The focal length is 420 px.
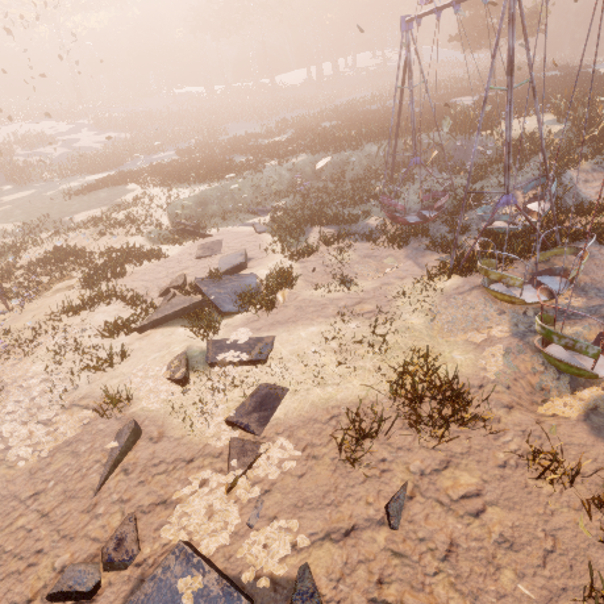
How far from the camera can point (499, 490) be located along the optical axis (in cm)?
548

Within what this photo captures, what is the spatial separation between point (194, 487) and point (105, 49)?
94.3 metres

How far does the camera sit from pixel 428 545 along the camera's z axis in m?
5.08

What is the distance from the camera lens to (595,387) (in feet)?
23.8

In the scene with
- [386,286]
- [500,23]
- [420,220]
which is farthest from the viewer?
[420,220]

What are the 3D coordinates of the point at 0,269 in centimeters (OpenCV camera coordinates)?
(-1219, -136, 1760)

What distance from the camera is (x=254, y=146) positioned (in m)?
29.2

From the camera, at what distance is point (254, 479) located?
6.44 meters

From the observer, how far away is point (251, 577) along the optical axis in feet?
17.0

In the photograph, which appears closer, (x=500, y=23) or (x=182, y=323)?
(x=500, y=23)

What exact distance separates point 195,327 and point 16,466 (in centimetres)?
431

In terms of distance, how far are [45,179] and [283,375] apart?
34.7 m

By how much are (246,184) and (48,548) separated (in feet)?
56.5

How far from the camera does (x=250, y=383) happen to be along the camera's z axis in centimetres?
846

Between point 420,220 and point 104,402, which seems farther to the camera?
point 420,220

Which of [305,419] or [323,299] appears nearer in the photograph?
[305,419]

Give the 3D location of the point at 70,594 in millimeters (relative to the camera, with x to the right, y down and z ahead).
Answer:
(-2830, 3582, 5410)

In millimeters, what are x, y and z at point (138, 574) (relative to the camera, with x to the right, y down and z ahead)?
(-2059, 3456, 5554)

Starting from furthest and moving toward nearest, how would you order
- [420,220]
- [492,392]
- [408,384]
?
1. [420,220]
2. [408,384]
3. [492,392]

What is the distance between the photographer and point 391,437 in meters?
6.59

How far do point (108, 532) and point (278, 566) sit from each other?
8.64 ft

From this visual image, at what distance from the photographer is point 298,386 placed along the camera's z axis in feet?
26.6

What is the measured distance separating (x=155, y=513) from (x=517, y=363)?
6562mm
